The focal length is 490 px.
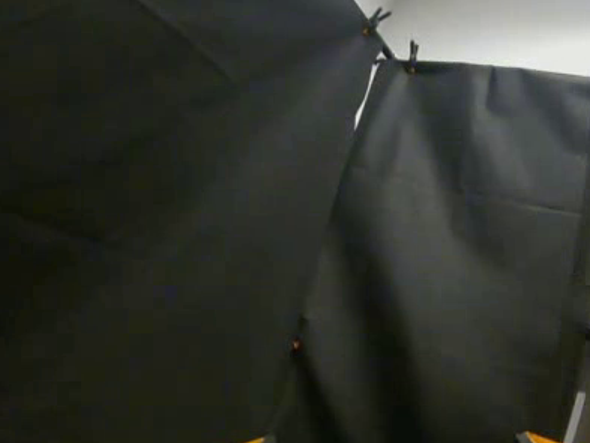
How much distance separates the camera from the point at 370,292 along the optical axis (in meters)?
0.877

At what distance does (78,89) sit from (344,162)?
0.609m

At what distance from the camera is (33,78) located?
1.439ft

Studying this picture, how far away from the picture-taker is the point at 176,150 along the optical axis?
62.5 cm

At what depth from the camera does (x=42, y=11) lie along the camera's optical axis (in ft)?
1.385

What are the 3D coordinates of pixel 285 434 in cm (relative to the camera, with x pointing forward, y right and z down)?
(80.3, -3.6, 43.8)

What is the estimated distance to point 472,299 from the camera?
32.36 inches

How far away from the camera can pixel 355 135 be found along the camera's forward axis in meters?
1.027

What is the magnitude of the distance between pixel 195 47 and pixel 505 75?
743mm

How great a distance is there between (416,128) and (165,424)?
82.5cm

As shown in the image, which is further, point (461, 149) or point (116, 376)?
point (461, 149)

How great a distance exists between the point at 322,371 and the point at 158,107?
0.569 meters

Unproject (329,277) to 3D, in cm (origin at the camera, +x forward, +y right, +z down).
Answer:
(89.4, 6.3, 11.8)

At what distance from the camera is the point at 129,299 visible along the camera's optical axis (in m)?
0.578

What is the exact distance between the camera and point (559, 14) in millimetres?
1528

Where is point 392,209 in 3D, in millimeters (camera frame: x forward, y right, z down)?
(935, 192, -27)

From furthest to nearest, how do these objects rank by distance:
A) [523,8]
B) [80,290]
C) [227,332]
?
[523,8] → [227,332] → [80,290]

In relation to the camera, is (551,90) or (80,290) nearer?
(80,290)

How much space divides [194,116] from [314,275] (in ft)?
1.395

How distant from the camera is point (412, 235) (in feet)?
2.971

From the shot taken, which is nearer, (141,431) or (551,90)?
(141,431)

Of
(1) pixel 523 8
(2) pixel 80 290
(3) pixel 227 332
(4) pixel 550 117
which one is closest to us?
(2) pixel 80 290

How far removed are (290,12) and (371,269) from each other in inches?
21.92
